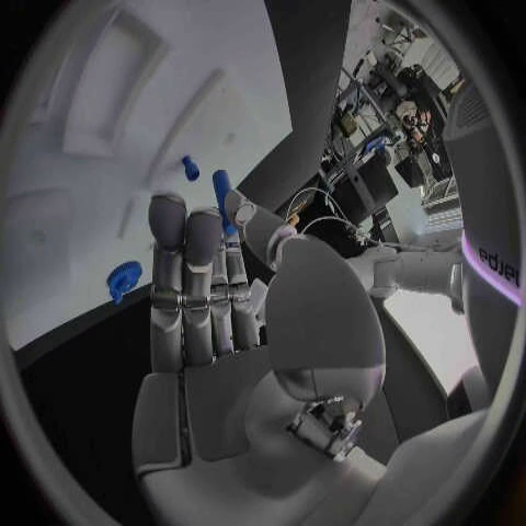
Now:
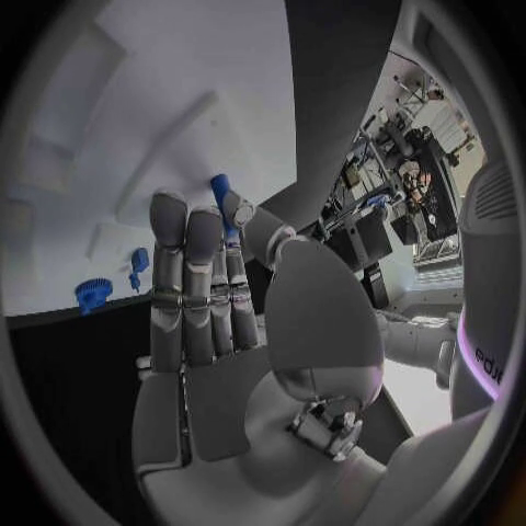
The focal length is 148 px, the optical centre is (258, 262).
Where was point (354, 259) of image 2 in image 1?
[361, 206]
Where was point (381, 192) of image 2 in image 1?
[380, 134]
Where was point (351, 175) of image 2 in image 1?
[347, 124]
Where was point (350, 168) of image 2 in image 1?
[345, 116]
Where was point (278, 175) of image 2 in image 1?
[277, 129]
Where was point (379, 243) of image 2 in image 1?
[385, 188]
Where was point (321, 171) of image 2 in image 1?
[315, 119]
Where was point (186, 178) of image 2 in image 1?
[204, 143]
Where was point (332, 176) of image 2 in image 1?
[325, 123]
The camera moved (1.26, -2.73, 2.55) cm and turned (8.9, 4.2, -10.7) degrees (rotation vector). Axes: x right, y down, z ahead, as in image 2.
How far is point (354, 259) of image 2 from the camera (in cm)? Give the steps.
Same point in image 1: (361, 206)
Lens distortion: too large to triangulate
Depth by eye: about 101.7 cm
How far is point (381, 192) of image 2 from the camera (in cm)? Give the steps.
Same point in image 1: (380, 134)
Lens distortion: too large to triangulate
Depth by eye: about 82.4 cm
